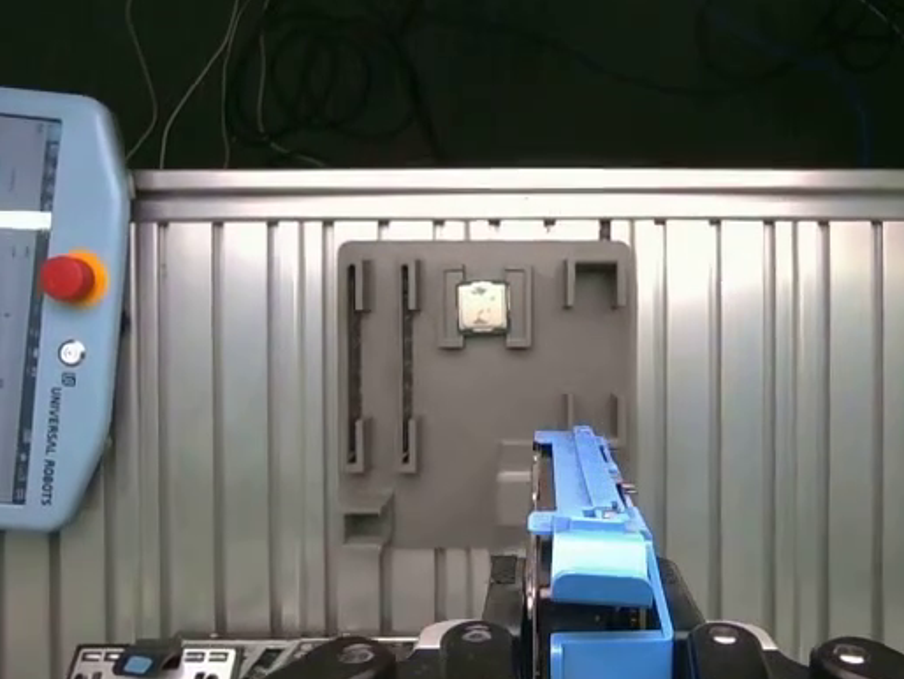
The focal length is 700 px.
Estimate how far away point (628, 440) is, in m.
0.500
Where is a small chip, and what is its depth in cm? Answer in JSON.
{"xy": [486, 306], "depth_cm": 48.2}
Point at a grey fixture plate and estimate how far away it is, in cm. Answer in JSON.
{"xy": [426, 398], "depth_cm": 49.3}
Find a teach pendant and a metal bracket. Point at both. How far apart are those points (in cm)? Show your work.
Teach pendant: at (39, 326), depth: about 46.5 cm
Metal bracket: at (159, 669), depth: about 36.9 cm
Gap in the image plane: about 22.7 cm
Depth gap = 46.5 - 36.9 = 9.6 cm
Distance = sqrt(gap in the image plane^2 + depth gap^2) = sqrt(22.7^2 + 9.6^2) = 24.6 cm
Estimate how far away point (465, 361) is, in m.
0.493
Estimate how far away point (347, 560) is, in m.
0.500
